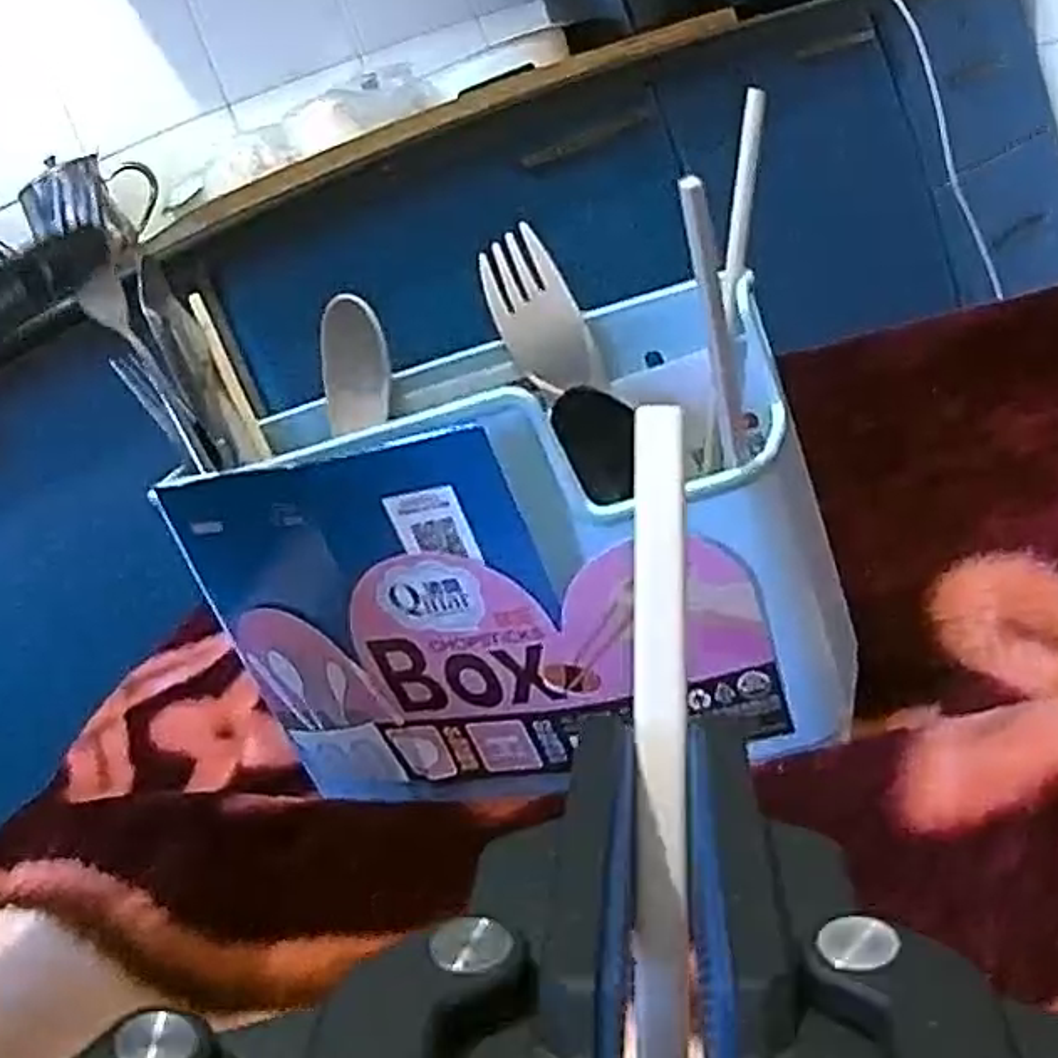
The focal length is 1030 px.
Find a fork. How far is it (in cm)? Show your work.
Pixel: (540, 324)
Opposite edges: (495, 243), (576, 386)
Span in the image = sqrt((576 - 495)^2 + (386 - 243)^2) = 164 px
Physical span ≈ 5.1 cm
Distance = focal length * physical span / span in the image = 1030 * 5.1 / 164 = 32.0 cm
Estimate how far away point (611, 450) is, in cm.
28.4
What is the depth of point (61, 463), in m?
0.64
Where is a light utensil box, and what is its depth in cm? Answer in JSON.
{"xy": [418, 589], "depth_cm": 26.4}
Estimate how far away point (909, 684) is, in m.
0.30
